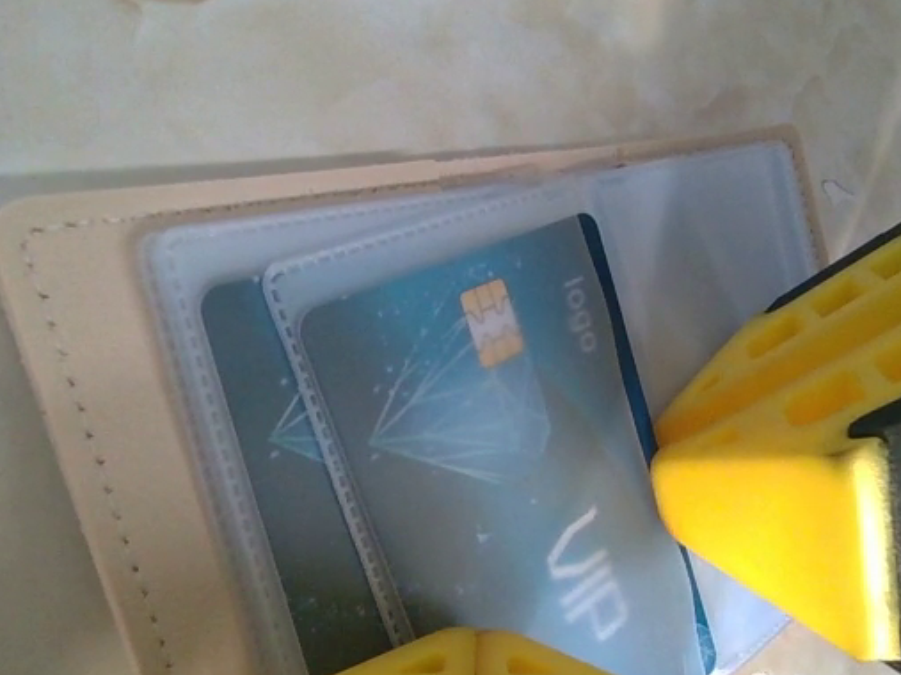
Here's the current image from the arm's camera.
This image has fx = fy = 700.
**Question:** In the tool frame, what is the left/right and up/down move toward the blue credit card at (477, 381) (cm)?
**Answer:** 0.0 to the right, 3.0 up

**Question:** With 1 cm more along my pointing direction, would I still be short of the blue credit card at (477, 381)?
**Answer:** yes

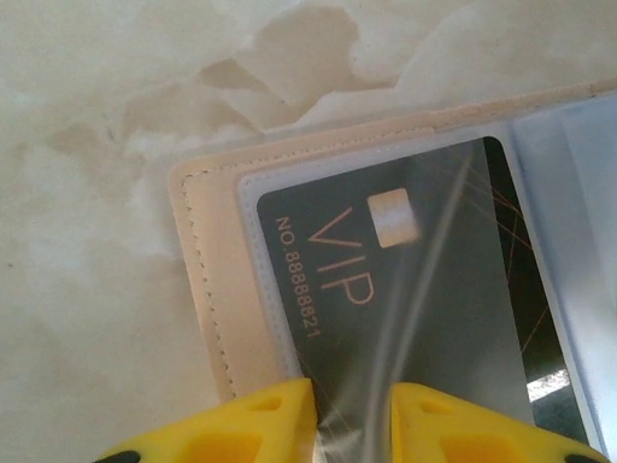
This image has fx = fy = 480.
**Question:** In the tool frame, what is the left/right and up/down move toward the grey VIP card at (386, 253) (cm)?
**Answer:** 0.7 to the right, 2.3 up

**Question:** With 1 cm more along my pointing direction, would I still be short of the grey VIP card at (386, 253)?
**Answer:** yes

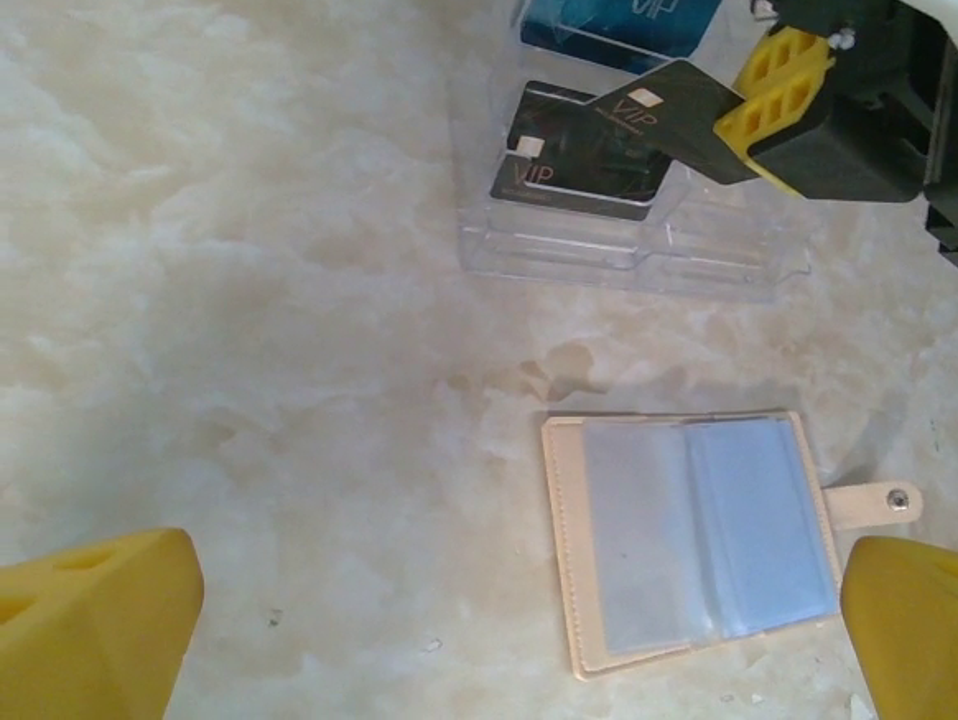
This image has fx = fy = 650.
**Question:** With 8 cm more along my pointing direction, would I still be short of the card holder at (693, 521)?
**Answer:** yes

